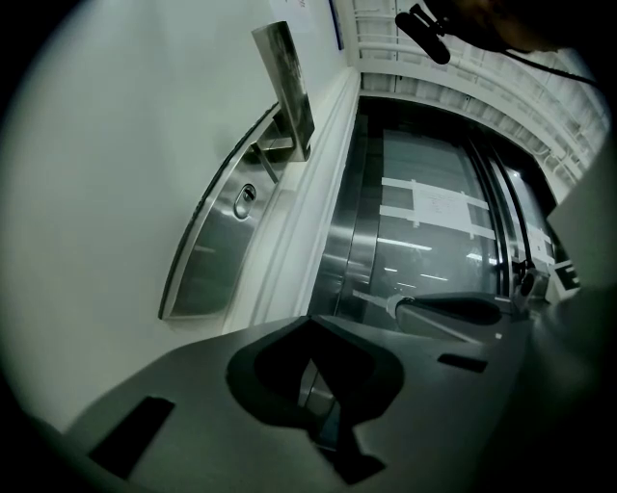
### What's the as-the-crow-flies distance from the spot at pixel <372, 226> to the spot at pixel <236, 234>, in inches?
~22.8 in

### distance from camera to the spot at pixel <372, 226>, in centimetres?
Around 59.9 cm.

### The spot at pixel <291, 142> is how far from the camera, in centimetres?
That's 13.8 cm.

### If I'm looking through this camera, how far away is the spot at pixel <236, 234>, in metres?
I'd say 0.141 m.

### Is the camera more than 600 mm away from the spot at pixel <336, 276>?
No

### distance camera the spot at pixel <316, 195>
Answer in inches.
10.1 in or so.

